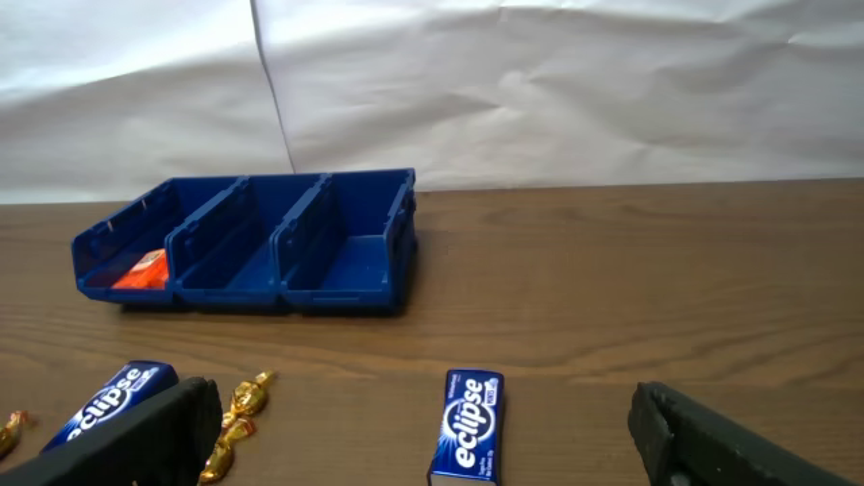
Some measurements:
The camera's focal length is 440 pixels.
To face the blue pack at column 466, row 461 head-on, the hand should translate 0.7 inches to the right and 5.7 inches down.
The small gold-wrapped candy at column 250, row 392 is located 10.3 inches from the end effector's fingertips.
Right now, the blue tray at column 299, row 240 is 12.9 inches from the gripper tips.
Along the gripper's pointing direction, the blue pack at column 466, row 461 lies ahead of the fingertips by 3.3 inches.
